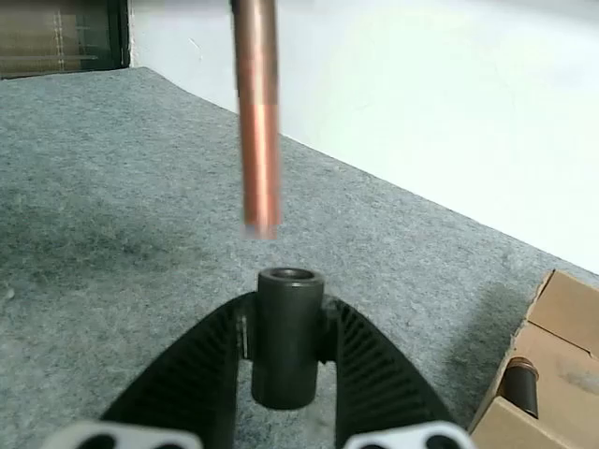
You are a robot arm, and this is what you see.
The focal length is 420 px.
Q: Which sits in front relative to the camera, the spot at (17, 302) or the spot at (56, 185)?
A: The spot at (17, 302).
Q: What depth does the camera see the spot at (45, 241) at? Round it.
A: 31 cm.
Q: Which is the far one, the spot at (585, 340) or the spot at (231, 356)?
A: The spot at (585, 340).
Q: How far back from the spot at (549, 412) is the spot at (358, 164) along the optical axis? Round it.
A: 26 cm.
